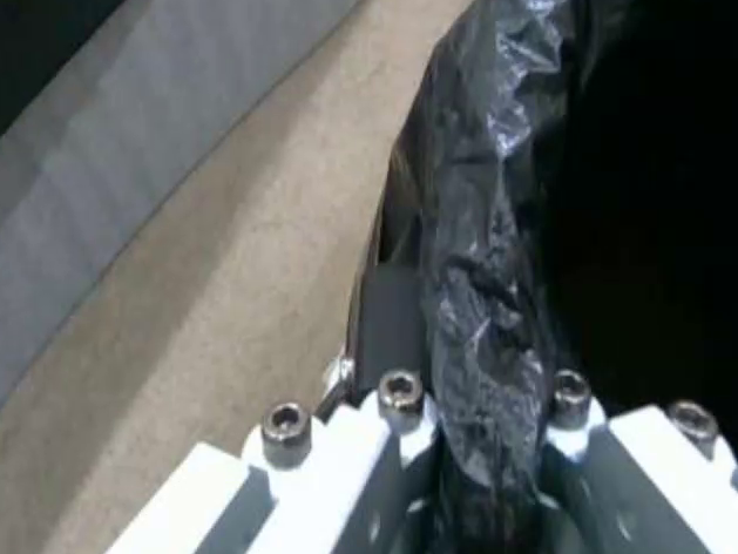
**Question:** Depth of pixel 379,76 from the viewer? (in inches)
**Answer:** 26.7 in

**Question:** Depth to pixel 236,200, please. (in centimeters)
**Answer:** 61.1 cm

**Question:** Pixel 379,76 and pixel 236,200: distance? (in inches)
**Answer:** 8.0 in

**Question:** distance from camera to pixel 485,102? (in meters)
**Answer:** 0.116 m

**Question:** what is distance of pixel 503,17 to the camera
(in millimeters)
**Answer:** 123 mm

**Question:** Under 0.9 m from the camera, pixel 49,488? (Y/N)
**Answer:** Y

